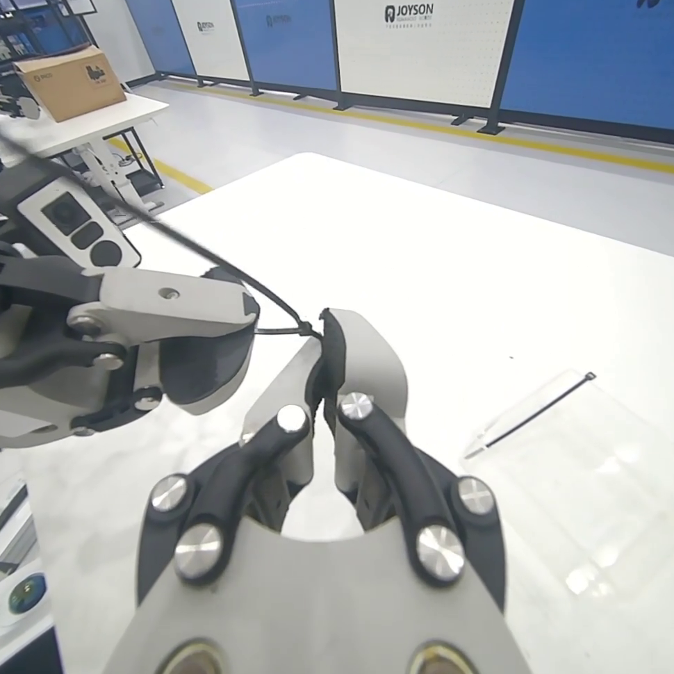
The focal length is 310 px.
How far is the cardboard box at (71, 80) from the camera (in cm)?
111.5
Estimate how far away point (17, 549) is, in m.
0.75
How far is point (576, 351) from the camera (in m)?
0.27
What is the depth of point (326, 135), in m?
2.25
